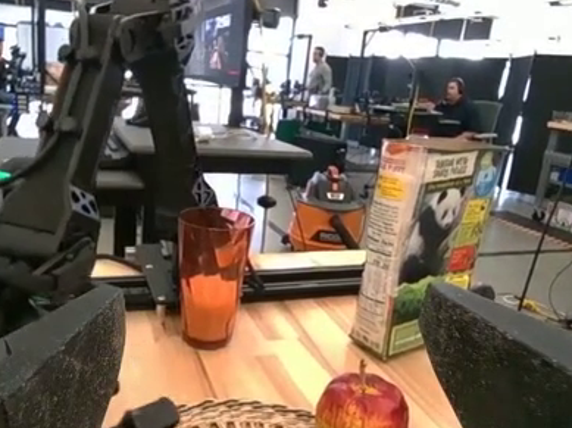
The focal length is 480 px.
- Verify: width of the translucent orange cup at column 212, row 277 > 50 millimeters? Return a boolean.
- True
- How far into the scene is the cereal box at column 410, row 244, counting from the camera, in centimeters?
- 54.9 centimeters
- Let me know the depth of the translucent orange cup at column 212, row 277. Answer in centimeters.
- 55.1 centimeters
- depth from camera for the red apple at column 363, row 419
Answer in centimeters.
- 36.1 centimeters
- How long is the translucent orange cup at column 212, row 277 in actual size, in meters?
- 0.167 meters
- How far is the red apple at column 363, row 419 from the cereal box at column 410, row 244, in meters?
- 0.246 meters
